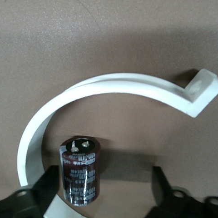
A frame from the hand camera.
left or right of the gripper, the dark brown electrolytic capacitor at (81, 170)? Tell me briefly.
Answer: Relative to my fingers, the dark brown electrolytic capacitor at (81, 170) is on my left.
